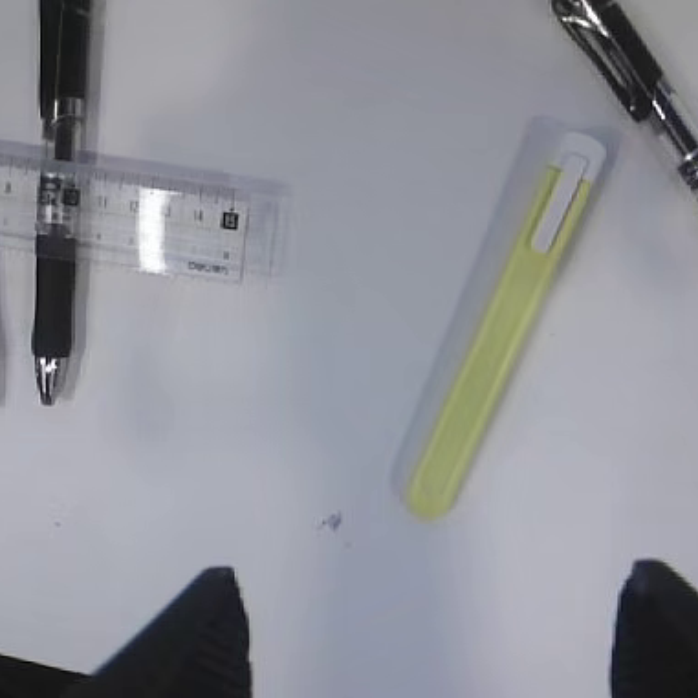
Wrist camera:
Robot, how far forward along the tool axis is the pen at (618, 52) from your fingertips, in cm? 18.2cm
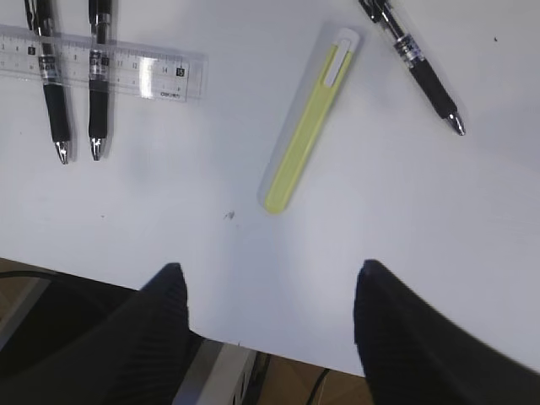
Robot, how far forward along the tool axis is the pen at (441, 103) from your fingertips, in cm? 15.6cm
